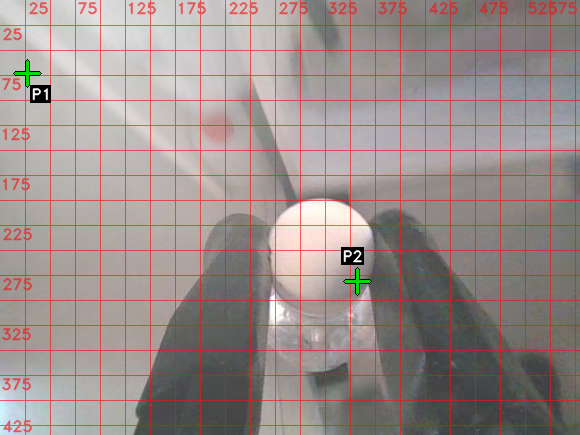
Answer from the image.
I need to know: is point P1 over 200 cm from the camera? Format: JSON {"result": false}
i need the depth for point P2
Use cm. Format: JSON {"result_cm": 8.5}
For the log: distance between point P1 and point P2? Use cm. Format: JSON {"result_cm": 106.6}
